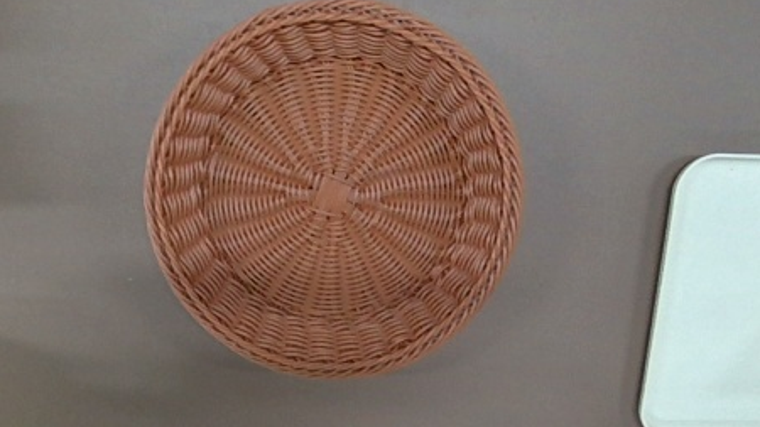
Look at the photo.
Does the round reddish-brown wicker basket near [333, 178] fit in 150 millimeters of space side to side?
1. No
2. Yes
1
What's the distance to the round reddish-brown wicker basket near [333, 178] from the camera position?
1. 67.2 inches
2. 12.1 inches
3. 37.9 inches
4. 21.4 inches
4
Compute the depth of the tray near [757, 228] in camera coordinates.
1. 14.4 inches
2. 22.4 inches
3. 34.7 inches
2
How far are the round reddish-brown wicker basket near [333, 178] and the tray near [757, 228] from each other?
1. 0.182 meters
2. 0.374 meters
2
